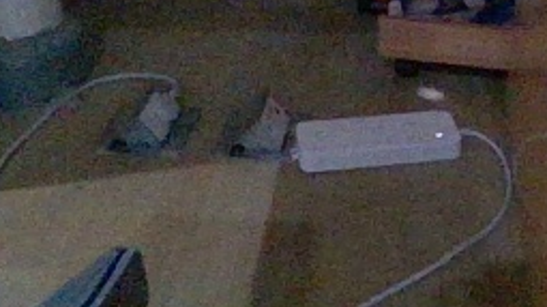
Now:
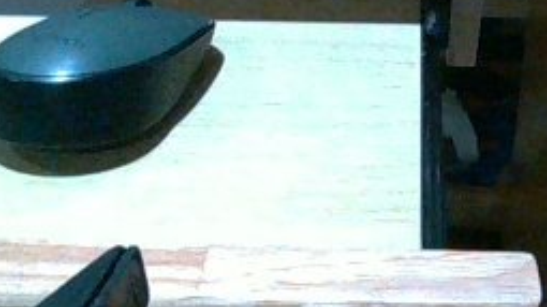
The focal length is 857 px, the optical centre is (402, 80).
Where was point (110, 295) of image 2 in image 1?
on the gripper
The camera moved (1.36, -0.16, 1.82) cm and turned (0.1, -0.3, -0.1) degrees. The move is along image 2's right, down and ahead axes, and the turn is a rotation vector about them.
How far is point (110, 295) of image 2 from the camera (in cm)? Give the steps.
Same point in image 1: it moves with the camera, so can't triangulate
Depth by eye ~ 9.1 cm
